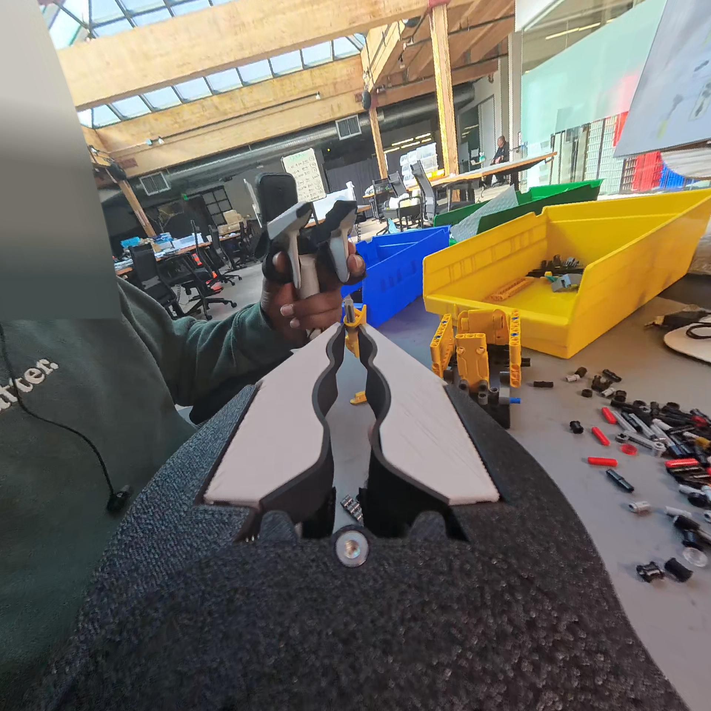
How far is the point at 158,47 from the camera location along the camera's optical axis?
3.650 m

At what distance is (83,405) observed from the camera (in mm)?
231

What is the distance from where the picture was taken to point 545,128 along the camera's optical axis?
4478mm

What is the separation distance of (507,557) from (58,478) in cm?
26.6

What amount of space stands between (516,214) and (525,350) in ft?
1.300

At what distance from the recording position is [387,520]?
20.7cm

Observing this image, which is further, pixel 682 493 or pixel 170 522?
pixel 682 493

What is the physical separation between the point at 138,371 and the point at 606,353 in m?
0.478

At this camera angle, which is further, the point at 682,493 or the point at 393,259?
the point at 393,259

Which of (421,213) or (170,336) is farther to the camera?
(421,213)

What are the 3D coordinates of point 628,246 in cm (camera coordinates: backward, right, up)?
(-27.3, 25.0, 10.0)

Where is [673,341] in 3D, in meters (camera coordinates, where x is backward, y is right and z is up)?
(-0.291, 0.310, 0.014)

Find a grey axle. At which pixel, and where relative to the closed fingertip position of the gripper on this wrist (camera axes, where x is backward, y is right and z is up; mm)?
[348, 307], offset (14, -3, 8)

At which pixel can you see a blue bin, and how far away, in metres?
(400,261), 0.509 metres

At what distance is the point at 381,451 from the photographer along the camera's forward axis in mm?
74

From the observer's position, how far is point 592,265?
0.839 ft

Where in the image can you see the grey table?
[597,526]

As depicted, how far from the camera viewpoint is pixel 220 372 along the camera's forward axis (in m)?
0.407

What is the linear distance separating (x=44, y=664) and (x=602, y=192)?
577.8 cm

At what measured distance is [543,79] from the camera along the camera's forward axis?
431.7 centimetres
